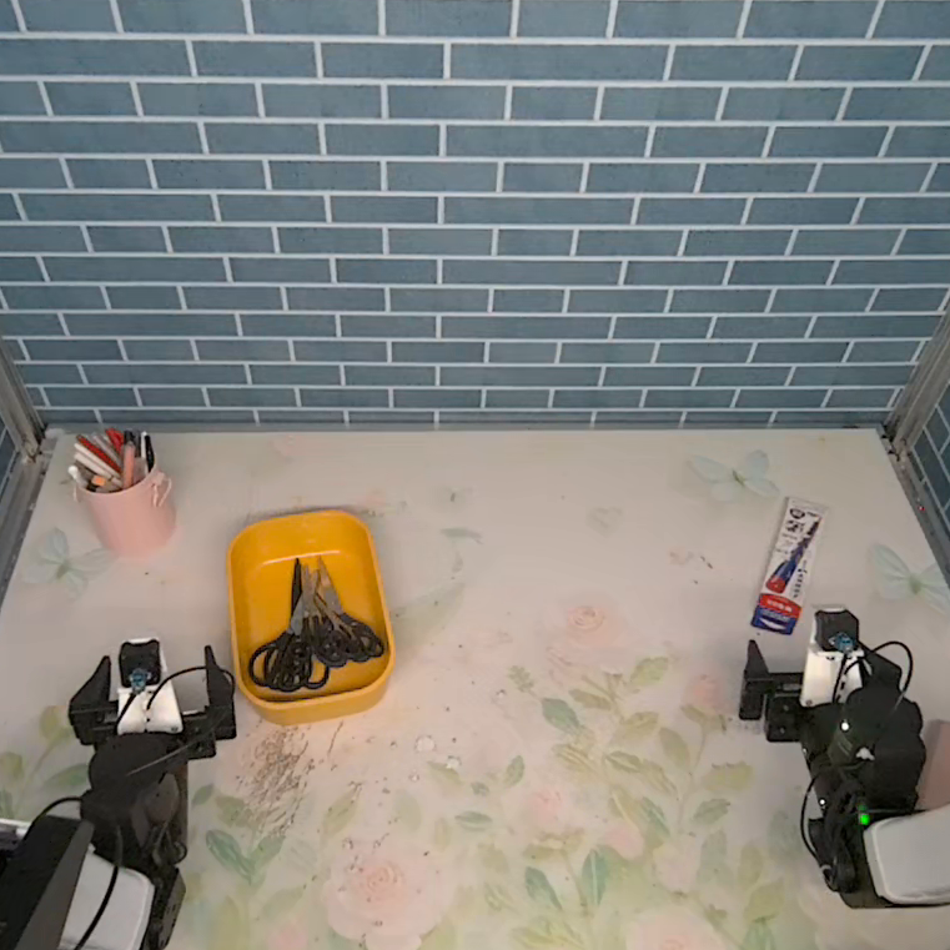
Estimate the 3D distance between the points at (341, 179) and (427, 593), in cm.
46.7
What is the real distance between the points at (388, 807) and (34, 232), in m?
0.742
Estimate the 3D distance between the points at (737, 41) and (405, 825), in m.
0.821
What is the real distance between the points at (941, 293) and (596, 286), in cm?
42.6
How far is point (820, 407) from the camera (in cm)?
125.9
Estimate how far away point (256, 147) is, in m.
0.962
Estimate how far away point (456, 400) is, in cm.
124.5
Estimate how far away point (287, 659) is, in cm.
98.4
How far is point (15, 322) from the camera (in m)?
1.130
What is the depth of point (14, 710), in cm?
96.9
